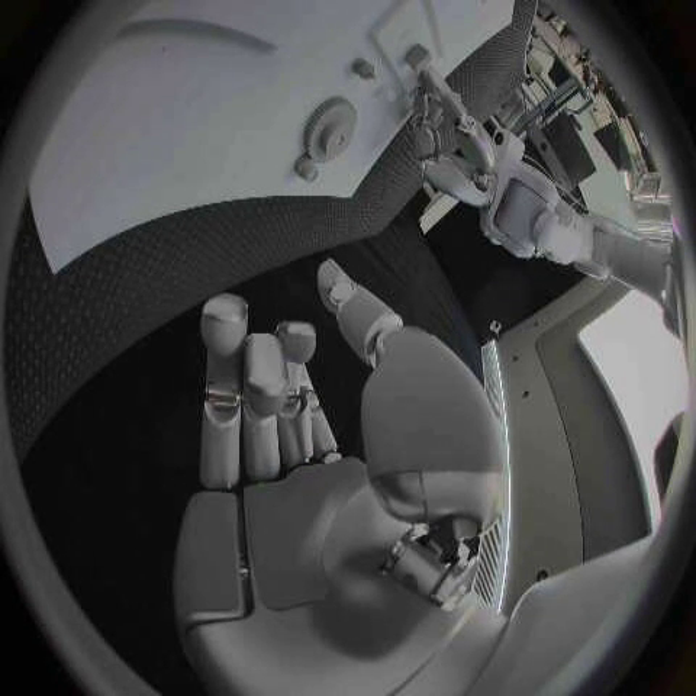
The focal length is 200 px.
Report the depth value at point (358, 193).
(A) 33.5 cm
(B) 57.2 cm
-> A
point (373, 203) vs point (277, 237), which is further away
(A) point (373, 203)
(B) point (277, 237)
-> A
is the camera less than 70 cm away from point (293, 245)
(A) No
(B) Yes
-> B
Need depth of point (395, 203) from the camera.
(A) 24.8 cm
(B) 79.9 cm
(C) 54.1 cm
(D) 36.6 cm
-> C
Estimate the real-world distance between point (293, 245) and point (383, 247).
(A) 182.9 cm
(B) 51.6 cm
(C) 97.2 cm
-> A
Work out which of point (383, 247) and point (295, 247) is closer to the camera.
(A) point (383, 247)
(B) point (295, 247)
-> B
